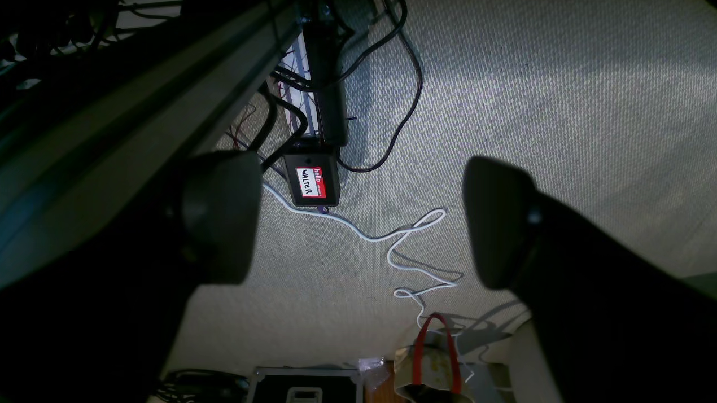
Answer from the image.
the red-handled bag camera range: 1017 mm
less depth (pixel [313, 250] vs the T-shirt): Not visible
